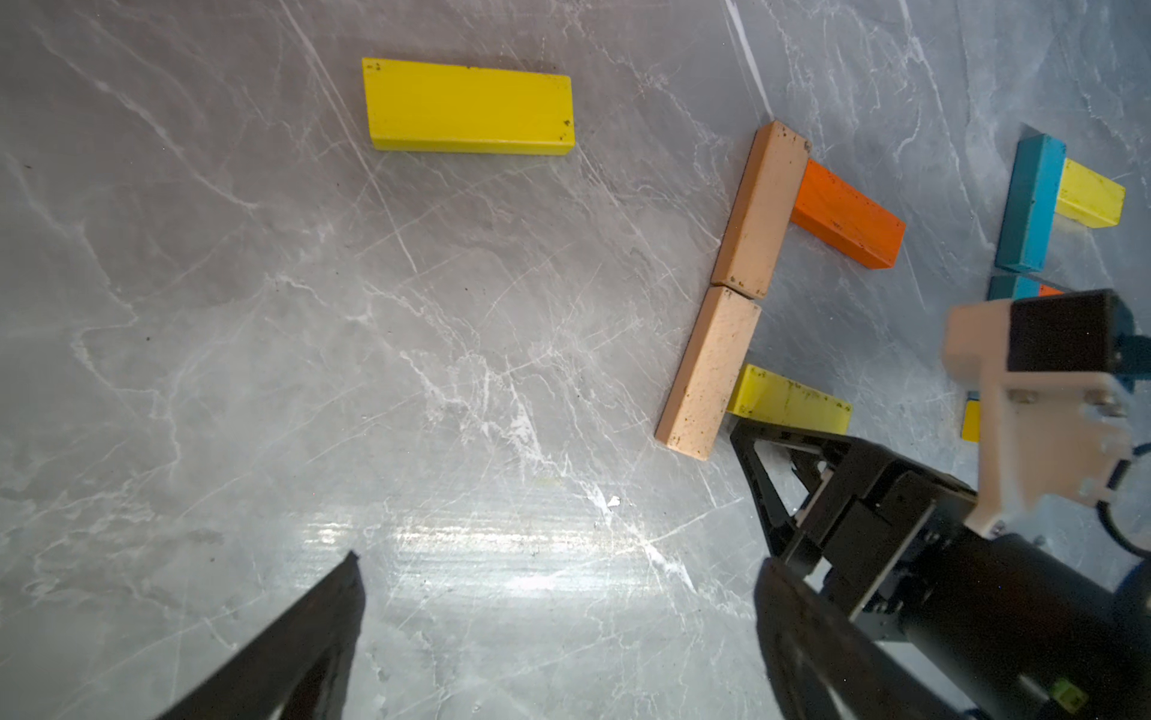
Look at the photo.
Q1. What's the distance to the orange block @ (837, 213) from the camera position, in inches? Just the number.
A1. 9.4

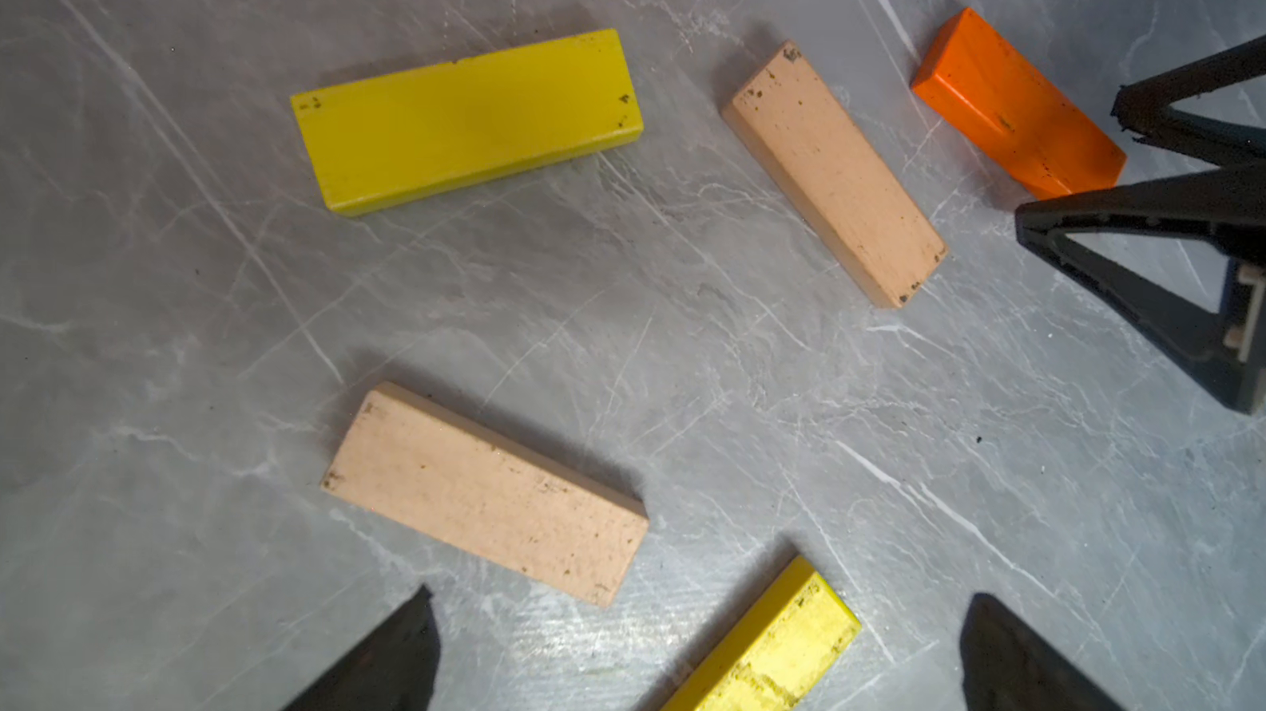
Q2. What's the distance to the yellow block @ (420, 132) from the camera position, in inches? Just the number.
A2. 5.9

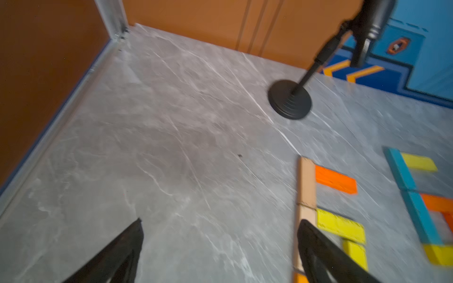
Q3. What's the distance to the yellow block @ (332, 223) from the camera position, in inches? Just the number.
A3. 10.8

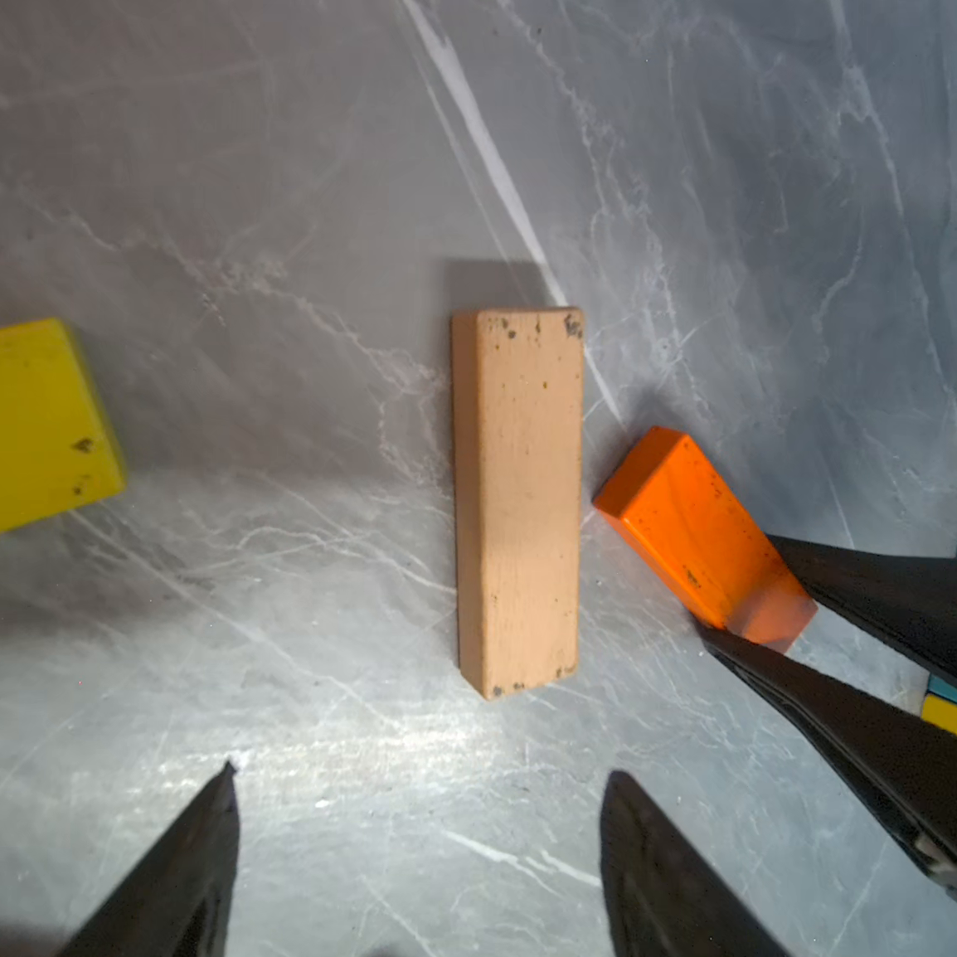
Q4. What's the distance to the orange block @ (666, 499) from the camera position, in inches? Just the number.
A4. 6.2

